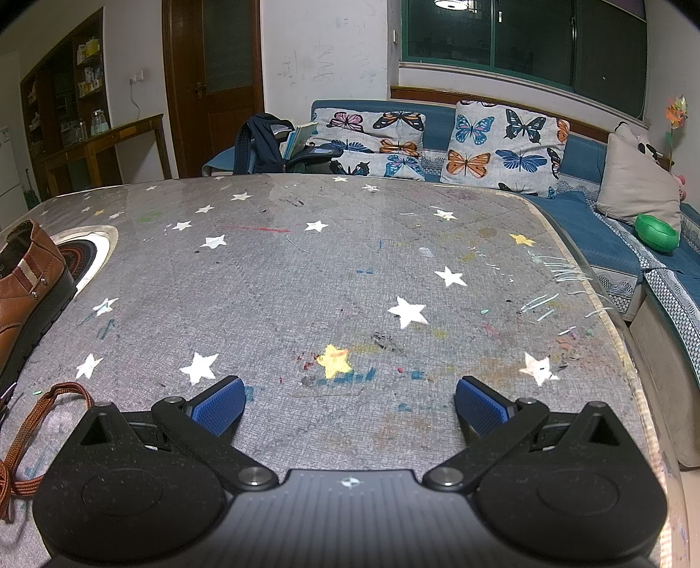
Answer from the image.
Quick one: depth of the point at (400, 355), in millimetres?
173 mm

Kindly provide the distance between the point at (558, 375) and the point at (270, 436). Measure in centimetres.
15.7 cm

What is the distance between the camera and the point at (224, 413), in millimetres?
111 mm

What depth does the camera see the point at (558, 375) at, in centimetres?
15.5 cm

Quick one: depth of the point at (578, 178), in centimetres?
131.2 cm

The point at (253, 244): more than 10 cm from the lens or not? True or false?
True

